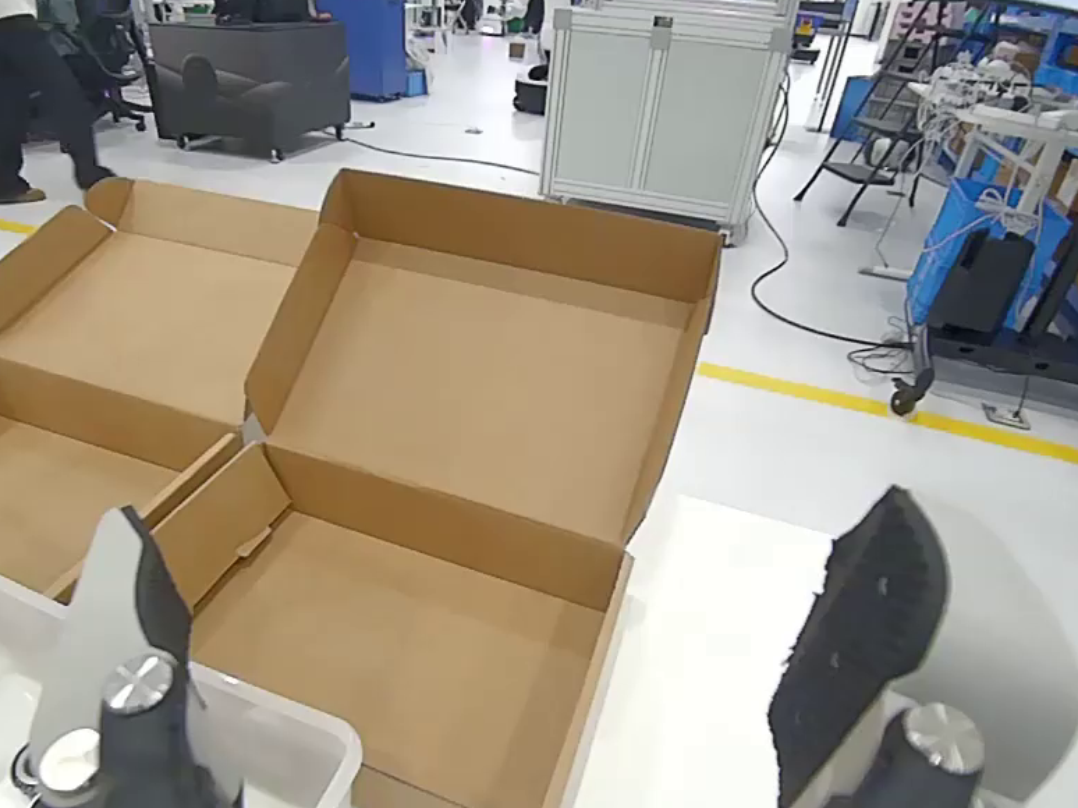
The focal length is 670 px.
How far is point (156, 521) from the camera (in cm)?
48.2
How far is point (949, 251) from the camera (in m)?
1.730
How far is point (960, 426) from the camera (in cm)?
167.3
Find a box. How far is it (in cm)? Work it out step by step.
Pixel: (468, 379)
Endpoints: (260, 445), (627, 557)
Span in pixels = √((627 − 260)² + (557 − 445)²) = 384 px
Physical span ≈ 30.7 cm
Depth = focal length × physical span ÷ span in pixels = 670 × 30.7 ÷ 384 = 53.6 cm
